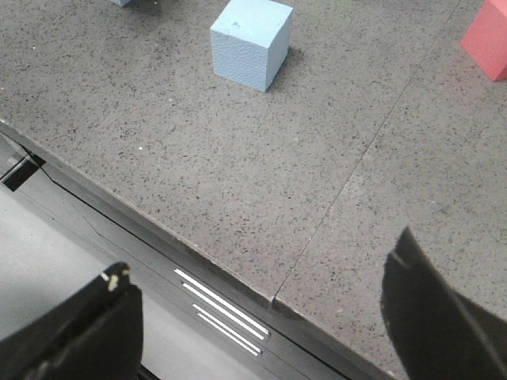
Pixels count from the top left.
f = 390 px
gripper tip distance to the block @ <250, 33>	294 mm.
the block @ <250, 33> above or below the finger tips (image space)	Above.
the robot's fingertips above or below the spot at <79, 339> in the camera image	Above.
